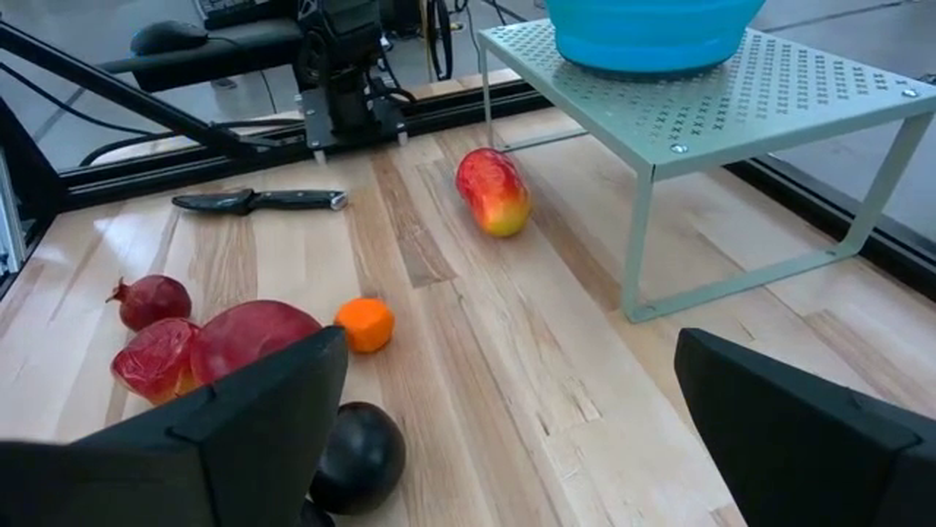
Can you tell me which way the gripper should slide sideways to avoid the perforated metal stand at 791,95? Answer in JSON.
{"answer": "left"}

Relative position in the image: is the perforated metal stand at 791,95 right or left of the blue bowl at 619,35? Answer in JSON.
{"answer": "right"}

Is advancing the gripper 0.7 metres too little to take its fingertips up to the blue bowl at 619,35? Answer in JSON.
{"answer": false}

